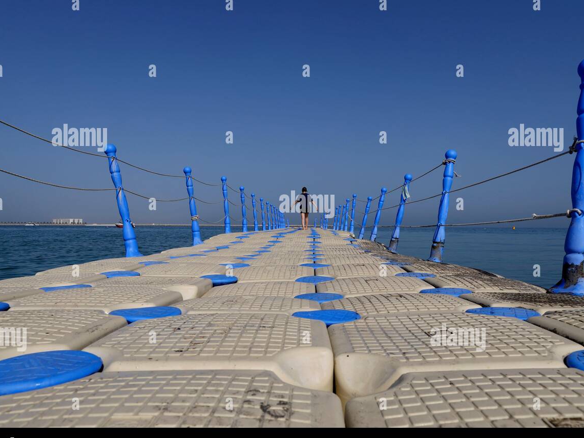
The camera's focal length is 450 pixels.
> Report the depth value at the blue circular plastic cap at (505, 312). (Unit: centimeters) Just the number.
121.2
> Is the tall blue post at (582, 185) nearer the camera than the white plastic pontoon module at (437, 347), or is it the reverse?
white plastic pontoon module
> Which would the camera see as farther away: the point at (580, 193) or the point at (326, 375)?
point at (580, 193)
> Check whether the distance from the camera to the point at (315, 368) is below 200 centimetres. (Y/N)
Y
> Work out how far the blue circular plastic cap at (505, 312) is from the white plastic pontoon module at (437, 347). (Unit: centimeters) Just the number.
40.4
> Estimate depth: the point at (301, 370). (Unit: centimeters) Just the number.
86.7
